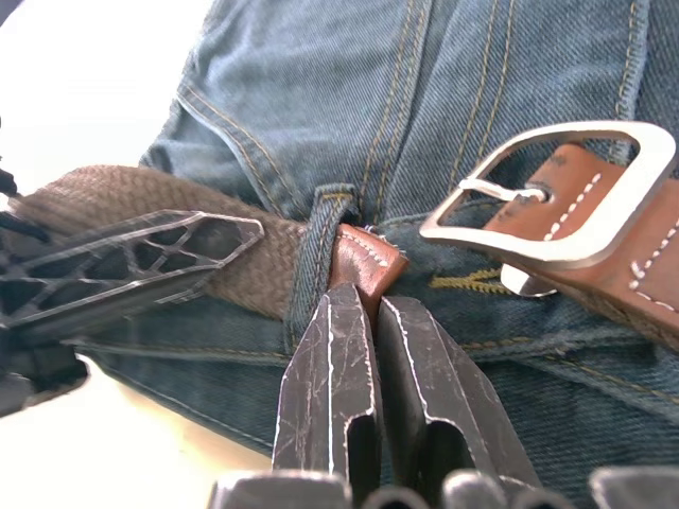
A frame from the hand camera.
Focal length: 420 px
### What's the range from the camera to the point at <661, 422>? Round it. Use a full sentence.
The range from the camera to the point at <661, 422> is 8 cm.

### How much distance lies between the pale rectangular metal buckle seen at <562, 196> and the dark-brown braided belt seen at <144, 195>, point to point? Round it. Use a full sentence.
The real-world distance between the pale rectangular metal buckle seen at <562, 196> and the dark-brown braided belt seen at <144, 195> is approximately 13 cm.

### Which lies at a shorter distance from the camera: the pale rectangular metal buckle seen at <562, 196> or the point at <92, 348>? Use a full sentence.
For the pale rectangular metal buckle seen at <562, 196> versus the point at <92, 348>, closer to the camera is the pale rectangular metal buckle seen at <562, 196>.

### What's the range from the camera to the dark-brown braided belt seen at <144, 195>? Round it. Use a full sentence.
The dark-brown braided belt seen at <144, 195> sits 14 cm from the camera.

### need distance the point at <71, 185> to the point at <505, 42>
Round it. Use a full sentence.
Measured in 3D, the distance from the point at <71, 185> to the point at <505, 42> is 16 cm.

